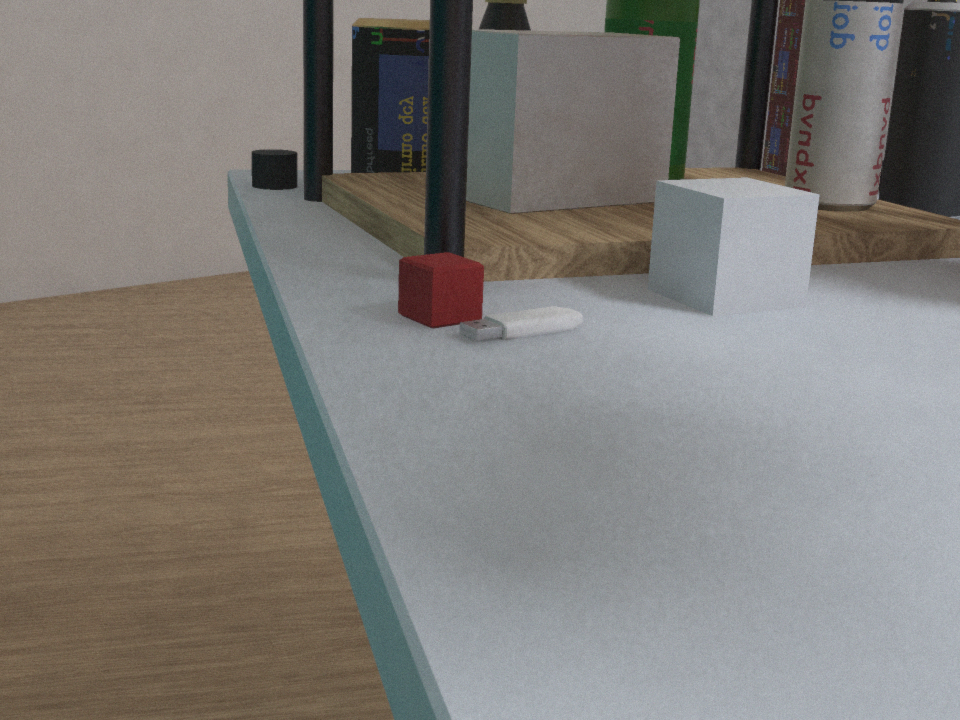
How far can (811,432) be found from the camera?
371 millimetres

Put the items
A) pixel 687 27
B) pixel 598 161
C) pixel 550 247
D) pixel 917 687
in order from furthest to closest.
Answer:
pixel 687 27 > pixel 598 161 > pixel 550 247 > pixel 917 687

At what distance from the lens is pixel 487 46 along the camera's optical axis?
2.072ft

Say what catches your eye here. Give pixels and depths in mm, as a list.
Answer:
- plug (522,323): 459 mm
- can (925,113): 737 mm

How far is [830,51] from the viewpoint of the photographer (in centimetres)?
66.1

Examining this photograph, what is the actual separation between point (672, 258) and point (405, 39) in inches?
12.16

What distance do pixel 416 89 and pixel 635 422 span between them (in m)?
0.45

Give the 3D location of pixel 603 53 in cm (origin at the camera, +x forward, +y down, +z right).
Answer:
(64.1, -16.5, 6.6)

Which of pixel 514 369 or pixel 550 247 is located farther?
pixel 550 247

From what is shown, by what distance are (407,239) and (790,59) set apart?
16.44 inches

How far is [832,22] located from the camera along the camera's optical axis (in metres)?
0.66

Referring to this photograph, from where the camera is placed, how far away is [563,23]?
3.98 m

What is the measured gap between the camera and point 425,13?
3.60 meters

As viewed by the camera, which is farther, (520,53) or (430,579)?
(520,53)

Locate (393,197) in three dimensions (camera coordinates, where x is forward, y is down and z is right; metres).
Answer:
(0.673, -0.092, -0.049)

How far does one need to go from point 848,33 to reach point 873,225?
0.11 meters

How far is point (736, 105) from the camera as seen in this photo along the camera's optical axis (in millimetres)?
4320

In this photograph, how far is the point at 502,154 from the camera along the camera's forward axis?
633 mm
